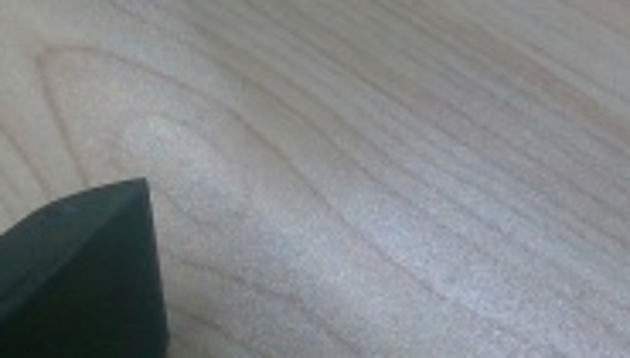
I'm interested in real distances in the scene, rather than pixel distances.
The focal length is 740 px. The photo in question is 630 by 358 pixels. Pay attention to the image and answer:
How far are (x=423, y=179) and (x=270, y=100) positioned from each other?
2.9 cm

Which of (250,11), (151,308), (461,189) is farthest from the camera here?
(250,11)

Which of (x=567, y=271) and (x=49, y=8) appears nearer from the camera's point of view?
(x=567, y=271)

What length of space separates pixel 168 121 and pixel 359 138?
0.101 ft

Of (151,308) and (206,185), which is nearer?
(151,308)

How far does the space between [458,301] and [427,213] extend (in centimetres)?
1.4

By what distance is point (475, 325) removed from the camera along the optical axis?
100 mm

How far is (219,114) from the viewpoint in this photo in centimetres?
12.2

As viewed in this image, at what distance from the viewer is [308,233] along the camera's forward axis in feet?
0.363

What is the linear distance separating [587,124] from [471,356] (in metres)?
0.041

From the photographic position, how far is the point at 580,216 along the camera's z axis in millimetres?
104

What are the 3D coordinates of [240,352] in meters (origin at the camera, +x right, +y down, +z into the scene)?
(-0.010, 0.024, 0.105)

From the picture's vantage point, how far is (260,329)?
106 mm

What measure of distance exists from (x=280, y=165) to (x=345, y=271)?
0.80 inches

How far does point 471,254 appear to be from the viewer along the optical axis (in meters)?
0.105

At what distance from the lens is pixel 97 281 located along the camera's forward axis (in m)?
0.077

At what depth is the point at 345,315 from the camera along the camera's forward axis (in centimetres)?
10.4

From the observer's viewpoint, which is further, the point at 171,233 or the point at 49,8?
the point at 49,8

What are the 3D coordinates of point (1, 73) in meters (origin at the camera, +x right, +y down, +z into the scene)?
(-0.051, -0.018, 0.133)

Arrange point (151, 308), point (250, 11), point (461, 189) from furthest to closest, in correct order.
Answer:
1. point (250, 11)
2. point (461, 189)
3. point (151, 308)

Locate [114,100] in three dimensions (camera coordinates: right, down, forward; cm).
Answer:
(-3.1, -1.3, 12.7)

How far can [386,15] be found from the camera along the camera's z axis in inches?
4.95
